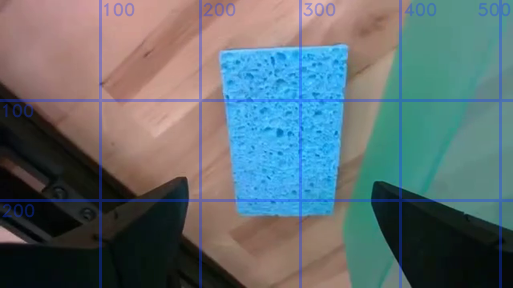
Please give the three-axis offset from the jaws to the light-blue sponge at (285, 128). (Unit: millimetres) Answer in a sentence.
Head 4 mm to the right, 16 mm up and 39 mm forward.

